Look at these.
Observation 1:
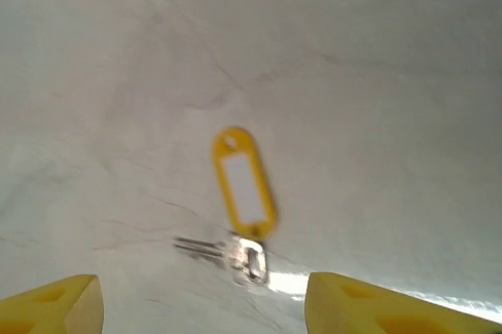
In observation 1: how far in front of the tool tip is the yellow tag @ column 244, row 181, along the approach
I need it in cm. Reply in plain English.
8.1 centimetres or so.

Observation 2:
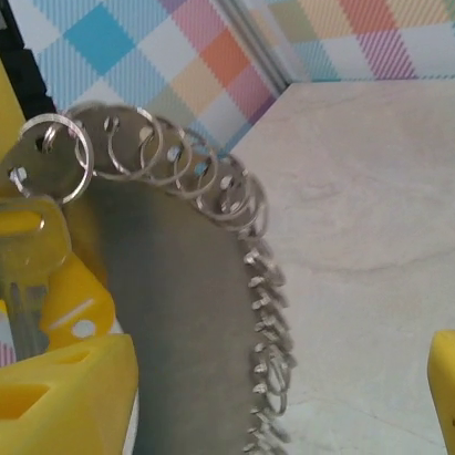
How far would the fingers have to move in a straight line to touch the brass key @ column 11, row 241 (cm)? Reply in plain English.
approx 7.1 centimetres

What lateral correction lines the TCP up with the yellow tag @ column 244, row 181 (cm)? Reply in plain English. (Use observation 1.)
About 1.9 centimetres right.

